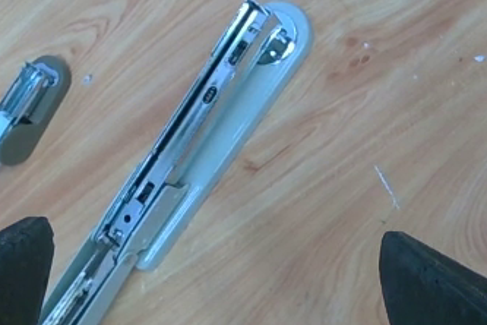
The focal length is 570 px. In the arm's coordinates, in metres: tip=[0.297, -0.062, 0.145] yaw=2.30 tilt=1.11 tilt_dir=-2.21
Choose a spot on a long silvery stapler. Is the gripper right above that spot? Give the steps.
Long silvery stapler: pixel (262, 47)
Where the gripper would land: (315, 259)
Offset right in the image ~ -0.020 m
Offset up in the image ~ 0.099 m
Image right, in the arm's axes = (cos(yaw), sin(yaw)) = (cos(2.30), sin(2.30)) = (-0.666, 0.746)
Image up, in the arm's axes = (-sin(yaw), cos(yaw)) = (-0.746, -0.666)
Move = offset right * image right + offset up * image up = -0.020 * (-0.666, 0.746) + 0.099 * (-0.746, -0.666) = (-0.061, -0.081) m
Target = tip + move = (0.297, -0.062) + (-0.061, -0.081) = (0.236, -0.143) m
Length of the move = sqrt((-0.061)**2 + (-0.081)**2) = 0.101 m
Lined up (within 0.02 m)? 0.101 >= 0.02, so no
